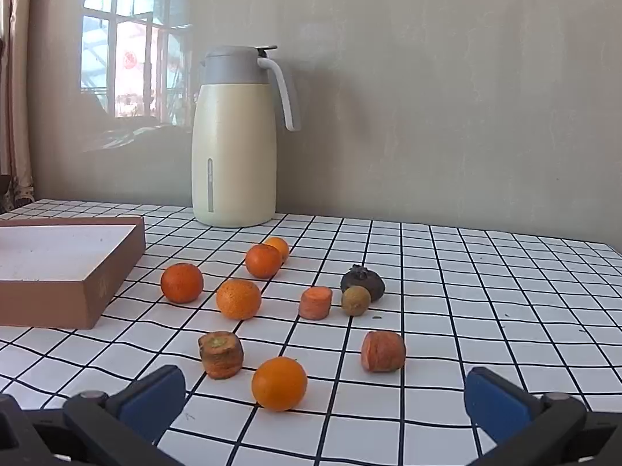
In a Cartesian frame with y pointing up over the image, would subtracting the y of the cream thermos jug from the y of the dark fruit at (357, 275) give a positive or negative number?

Negative.

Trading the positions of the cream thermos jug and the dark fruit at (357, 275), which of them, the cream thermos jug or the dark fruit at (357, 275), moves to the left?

The dark fruit.

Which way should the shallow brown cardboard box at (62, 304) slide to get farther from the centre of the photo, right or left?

Left.

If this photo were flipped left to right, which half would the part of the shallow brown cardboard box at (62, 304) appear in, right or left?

Right.

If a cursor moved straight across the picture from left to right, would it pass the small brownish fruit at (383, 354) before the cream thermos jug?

No.

